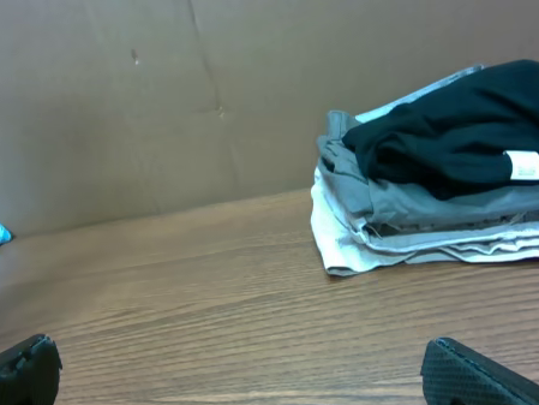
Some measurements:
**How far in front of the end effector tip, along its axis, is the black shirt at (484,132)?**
Around 31.4 centimetres to go.

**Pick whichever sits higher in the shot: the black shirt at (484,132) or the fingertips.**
In the shot, the black shirt at (484,132) appears higher than the fingertips.

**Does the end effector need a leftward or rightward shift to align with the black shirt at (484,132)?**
right

